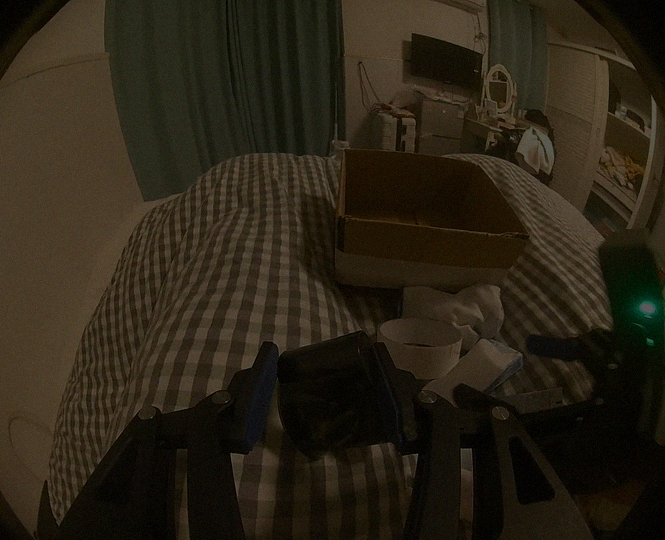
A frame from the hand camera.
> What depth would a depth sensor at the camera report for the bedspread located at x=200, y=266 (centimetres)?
Around 23.3 centimeters.
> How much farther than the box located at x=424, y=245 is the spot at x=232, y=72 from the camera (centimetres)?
Around 117.4 centimeters, I think.
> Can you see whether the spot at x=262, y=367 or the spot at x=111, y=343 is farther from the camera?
The more distant is the spot at x=111, y=343.
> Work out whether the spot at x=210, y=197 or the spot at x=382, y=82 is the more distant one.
The spot at x=382, y=82 is farther.
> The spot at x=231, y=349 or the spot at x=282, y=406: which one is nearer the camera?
The spot at x=282, y=406 is in front.
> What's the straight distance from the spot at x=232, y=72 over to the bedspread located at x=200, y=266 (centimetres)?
~211.2 centimeters
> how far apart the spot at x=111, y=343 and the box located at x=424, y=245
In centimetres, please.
About 38.9 centimeters, straight-line.
